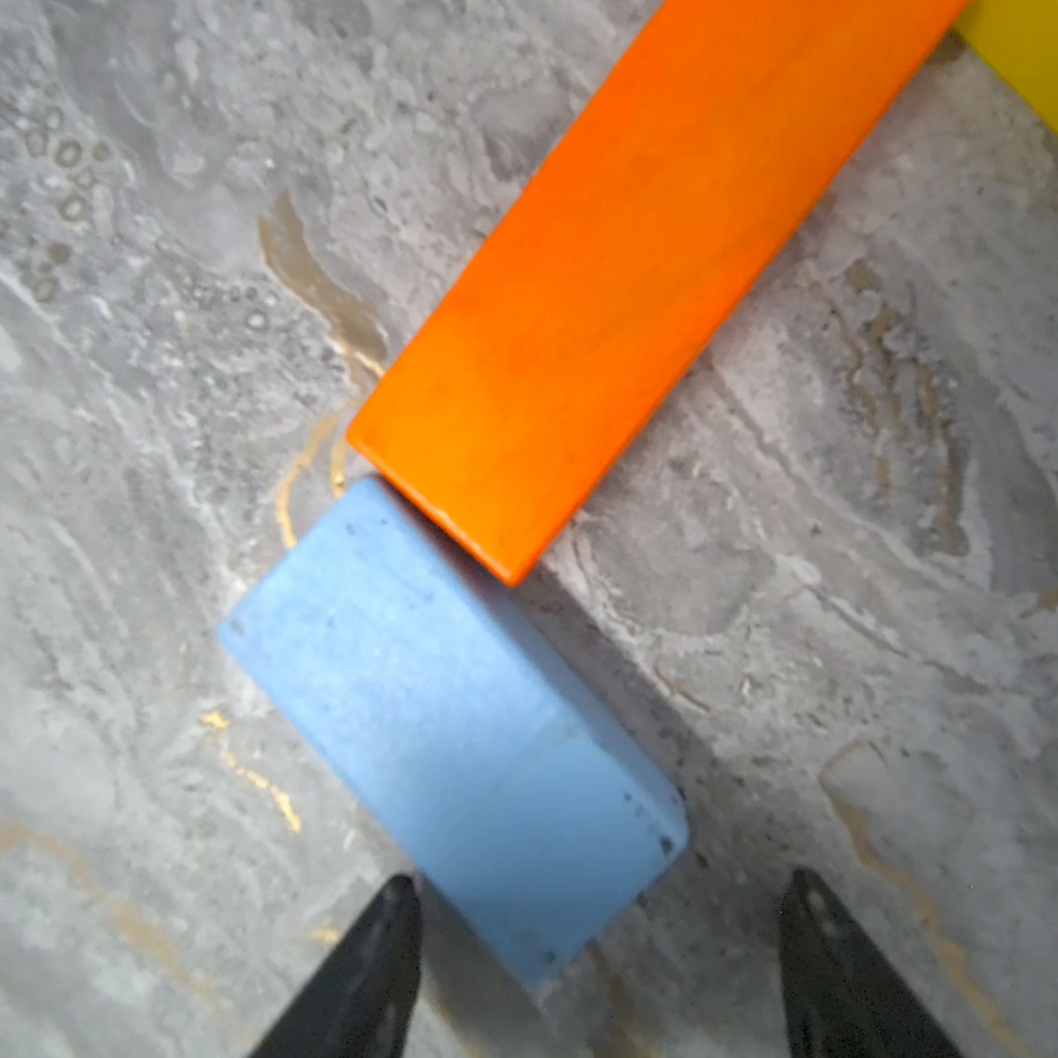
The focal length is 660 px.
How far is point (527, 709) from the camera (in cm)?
8.2
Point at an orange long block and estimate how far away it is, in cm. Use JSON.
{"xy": [727, 118], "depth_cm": 7.8}
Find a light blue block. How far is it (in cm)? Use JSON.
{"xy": [390, 644], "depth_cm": 8.2}
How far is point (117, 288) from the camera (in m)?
0.10
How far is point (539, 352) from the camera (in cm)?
8.0
